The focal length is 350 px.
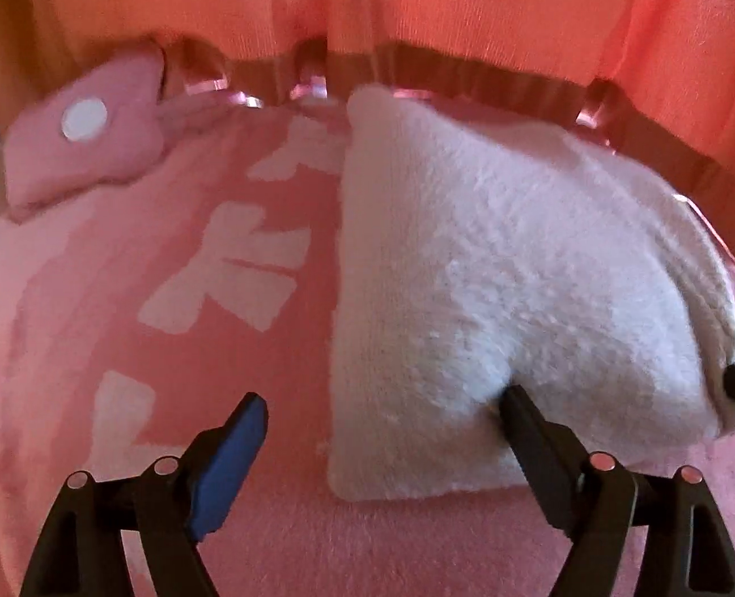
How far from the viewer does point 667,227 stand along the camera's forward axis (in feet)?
0.504

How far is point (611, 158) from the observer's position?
19.6 cm

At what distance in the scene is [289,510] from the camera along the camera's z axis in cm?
13.0

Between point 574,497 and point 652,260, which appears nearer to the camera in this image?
point 574,497

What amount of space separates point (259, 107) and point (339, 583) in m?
0.406

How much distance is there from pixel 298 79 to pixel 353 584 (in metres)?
0.421

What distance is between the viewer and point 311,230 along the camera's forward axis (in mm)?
230

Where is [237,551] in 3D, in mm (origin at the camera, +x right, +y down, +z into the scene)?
(-57, 109, 115)

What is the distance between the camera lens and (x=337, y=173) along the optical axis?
26.9 centimetres

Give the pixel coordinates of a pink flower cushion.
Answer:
(81, 157)

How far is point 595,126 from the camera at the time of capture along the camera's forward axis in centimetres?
34.6

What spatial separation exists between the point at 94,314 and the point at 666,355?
0.319 metres

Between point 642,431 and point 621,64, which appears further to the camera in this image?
point 621,64

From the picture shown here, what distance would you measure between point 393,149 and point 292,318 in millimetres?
104

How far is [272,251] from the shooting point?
0.715 ft

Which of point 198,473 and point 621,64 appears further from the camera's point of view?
point 621,64

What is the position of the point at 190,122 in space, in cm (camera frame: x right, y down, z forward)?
(-18.7, -18.4, 29.9)

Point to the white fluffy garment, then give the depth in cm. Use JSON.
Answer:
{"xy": [467, 271], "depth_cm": 12.2}

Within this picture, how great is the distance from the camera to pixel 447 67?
29.8 centimetres
